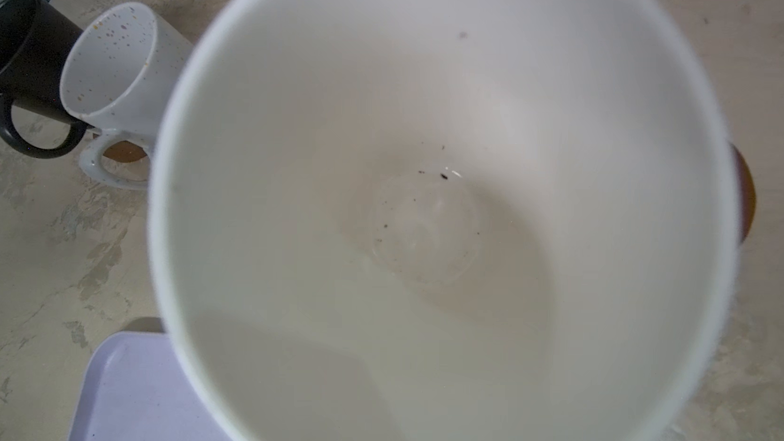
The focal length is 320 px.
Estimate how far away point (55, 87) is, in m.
0.266
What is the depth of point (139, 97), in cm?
21.6
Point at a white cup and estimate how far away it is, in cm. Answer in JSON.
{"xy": [130, 52], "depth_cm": 26.4}
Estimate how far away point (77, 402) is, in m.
0.261
